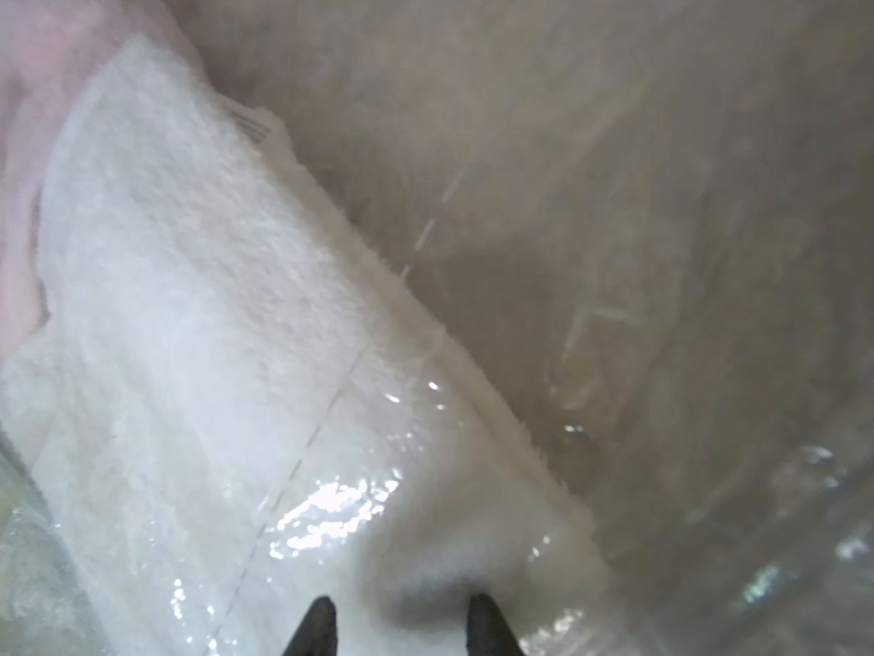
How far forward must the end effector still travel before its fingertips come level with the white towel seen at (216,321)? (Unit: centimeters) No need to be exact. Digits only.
3

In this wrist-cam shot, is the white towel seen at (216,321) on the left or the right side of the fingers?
left

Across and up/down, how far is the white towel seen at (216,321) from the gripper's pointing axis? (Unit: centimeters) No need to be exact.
4 to the left, then 5 up

